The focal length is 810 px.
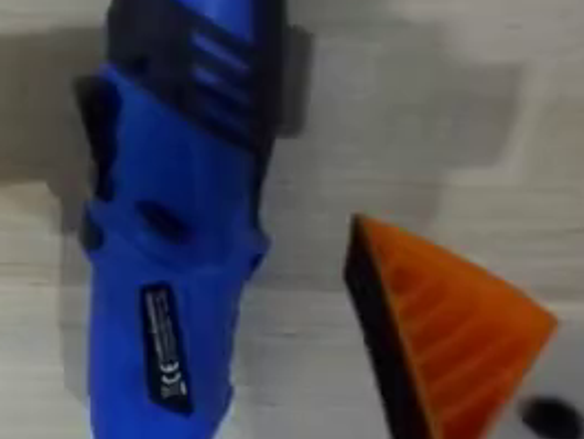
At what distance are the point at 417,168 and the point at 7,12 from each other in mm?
137

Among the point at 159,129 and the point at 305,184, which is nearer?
the point at 159,129

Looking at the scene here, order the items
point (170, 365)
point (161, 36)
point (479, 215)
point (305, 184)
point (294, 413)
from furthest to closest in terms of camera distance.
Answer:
1. point (294, 413)
2. point (479, 215)
3. point (305, 184)
4. point (170, 365)
5. point (161, 36)

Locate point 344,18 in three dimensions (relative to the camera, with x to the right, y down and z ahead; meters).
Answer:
(0.014, -0.058, 0.237)

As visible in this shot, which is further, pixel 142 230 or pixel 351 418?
pixel 351 418

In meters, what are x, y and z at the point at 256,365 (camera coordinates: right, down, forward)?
(-0.014, 0.054, 0.303)

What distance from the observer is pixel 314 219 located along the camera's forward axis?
27.2cm

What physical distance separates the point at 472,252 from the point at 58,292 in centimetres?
14.3

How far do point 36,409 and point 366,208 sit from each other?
0.466 ft

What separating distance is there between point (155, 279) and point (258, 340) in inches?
3.33

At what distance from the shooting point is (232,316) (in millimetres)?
245

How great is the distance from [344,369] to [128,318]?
0.364 ft

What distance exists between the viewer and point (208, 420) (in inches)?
10.05

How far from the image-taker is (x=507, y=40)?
25.3cm

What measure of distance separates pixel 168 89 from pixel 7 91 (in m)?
0.06

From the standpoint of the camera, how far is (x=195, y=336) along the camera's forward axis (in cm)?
23.5

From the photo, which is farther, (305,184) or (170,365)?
(305,184)

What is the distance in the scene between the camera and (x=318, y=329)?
299 mm

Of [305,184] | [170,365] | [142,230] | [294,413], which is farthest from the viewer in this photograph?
[294,413]

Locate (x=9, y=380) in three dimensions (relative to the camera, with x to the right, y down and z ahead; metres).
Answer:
(-0.102, 0.059, 0.283)

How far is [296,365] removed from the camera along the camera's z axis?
307 millimetres

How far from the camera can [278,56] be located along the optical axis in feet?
0.68

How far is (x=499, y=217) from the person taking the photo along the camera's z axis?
0.29 metres
